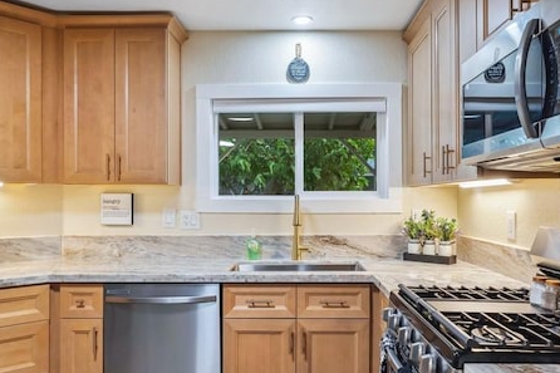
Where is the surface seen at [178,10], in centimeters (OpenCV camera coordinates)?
(-58, -101, 256)

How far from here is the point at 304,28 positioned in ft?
9.19

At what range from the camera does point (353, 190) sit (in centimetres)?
294

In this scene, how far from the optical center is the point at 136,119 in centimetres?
259

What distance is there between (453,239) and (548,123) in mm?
1464

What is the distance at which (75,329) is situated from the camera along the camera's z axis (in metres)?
2.23

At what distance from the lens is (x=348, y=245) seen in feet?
9.14

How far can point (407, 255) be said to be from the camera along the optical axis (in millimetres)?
2611

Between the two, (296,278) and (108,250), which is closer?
(296,278)

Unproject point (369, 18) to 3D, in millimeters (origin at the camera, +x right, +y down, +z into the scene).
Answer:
(541, -1007, 2624)

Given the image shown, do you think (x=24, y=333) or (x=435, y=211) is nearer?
(x=24, y=333)

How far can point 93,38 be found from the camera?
2.61m

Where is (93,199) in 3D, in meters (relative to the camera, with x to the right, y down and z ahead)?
(-1.20, 0.08, 2.86)

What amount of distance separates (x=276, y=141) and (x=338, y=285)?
46.9 inches

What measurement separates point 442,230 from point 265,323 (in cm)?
117

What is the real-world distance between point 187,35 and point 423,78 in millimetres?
1515

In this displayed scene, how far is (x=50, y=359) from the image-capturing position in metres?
2.22

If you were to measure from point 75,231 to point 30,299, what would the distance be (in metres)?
0.73

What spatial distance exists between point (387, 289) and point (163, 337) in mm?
1159

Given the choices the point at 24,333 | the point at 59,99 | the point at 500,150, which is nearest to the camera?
the point at 500,150

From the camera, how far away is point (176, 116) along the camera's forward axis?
9.12 ft

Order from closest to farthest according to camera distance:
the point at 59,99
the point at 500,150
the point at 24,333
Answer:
the point at 500,150, the point at 24,333, the point at 59,99

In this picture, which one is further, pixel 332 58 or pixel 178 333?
pixel 332 58
